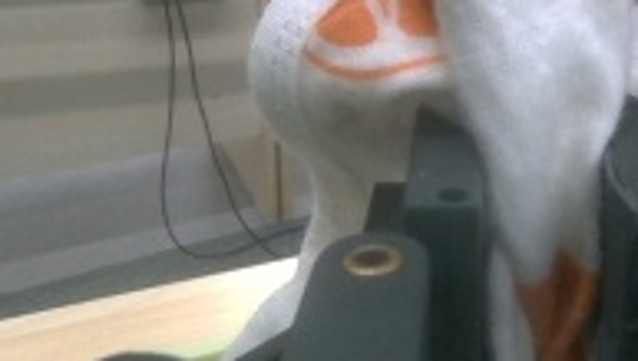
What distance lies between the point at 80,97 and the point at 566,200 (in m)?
1.448

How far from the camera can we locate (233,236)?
5.704 feet

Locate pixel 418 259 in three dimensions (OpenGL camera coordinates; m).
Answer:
(0.010, -0.008, -0.072)

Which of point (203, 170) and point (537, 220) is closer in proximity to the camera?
point (537, 220)

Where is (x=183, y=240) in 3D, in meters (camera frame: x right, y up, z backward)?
(-0.285, -0.125, -1.685)

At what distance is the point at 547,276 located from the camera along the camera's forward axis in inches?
3.42

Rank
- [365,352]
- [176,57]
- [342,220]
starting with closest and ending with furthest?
[365,352] < [342,220] < [176,57]

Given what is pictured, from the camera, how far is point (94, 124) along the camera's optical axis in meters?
1.478

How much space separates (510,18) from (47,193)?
156.4cm

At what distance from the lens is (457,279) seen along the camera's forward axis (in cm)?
7.8

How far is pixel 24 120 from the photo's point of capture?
1422mm

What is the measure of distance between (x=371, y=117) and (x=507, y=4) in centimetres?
2.3

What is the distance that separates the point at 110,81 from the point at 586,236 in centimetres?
144.8

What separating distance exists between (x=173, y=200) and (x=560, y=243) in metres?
1.579

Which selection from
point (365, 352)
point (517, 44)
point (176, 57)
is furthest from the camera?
point (176, 57)

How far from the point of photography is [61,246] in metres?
1.614

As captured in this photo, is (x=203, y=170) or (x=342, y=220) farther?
(x=203, y=170)

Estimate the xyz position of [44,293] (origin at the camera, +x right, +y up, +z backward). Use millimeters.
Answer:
(-519, -211, -1554)

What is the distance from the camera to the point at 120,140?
1.517 meters

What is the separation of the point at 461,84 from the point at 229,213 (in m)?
1.638

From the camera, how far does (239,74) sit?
1.603 m

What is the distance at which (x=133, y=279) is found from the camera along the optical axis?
1606 millimetres
